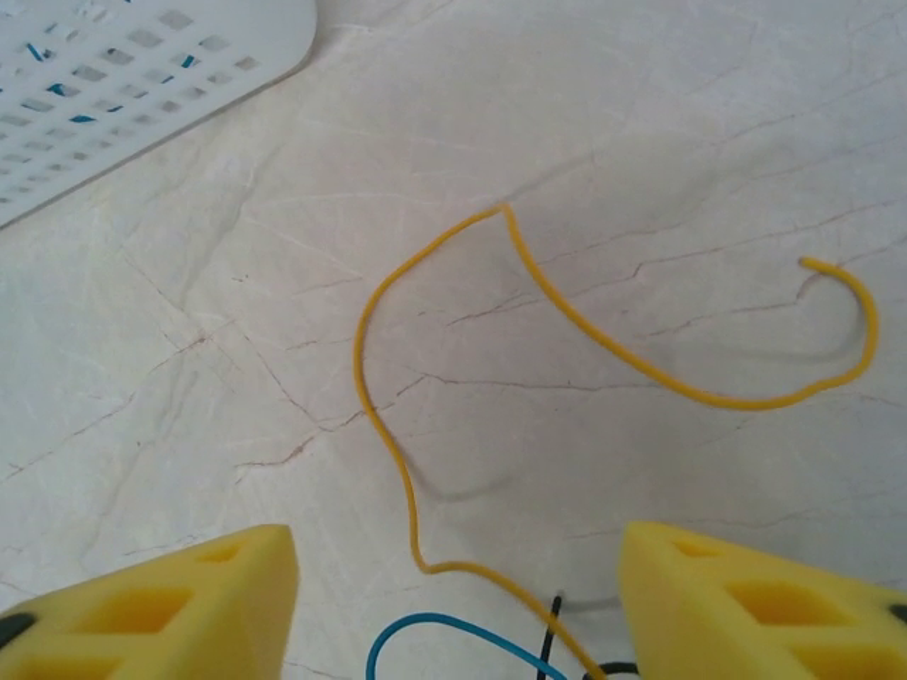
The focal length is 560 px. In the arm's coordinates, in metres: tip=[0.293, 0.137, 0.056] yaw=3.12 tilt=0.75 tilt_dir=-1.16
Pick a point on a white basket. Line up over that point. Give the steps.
White basket: pixel (102, 77)
Spot straight below the gripper: (524, 523)
Error right in the picture ≈ -0.102 m
Error up in the picture ≈ 0.119 m
Picture right, in the arm's axes = (cos(yaw), sin(yaw)) = (cos(3.12), sin(3.12)) = (-1.000, 0.022)
Picture up, in the arm's axes = (-sin(yaw), cos(yaw)) = (-0.022, -1.000)
Move = error right × picture right + error up × picture up = -0.102 × (-1.000, 0.022) + 0.119 × (-0.022, -1.000) = (0.099, -0.121) m
Target = tip + move = (0.293, 0.137) + (0.099, -0.121) = (0.392, 0.016) m
Length of the move = √(0.099² + (-0.121)²) = 0.156 m
Lined up before moving (within 0.02 m)? 0.156 ≥ 0.02, so no
